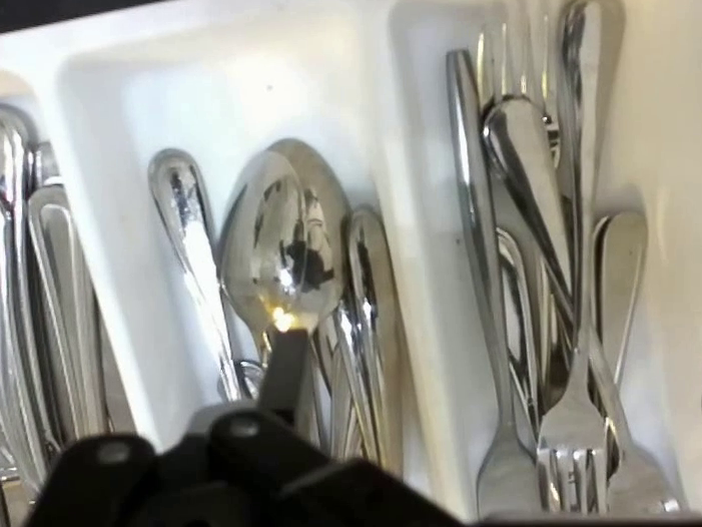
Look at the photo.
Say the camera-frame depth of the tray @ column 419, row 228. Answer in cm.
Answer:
Roughly 24.9 centimeters from the viewpoint.
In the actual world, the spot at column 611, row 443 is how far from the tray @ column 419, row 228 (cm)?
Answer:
Roughly 10.8 centimeters in a straight line.
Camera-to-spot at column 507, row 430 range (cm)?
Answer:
26.6 centimeters or so.
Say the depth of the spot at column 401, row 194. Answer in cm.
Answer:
That's 24.6 centimeters.
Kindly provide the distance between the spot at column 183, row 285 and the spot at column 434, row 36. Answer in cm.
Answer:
I get 11.7 centimeters.
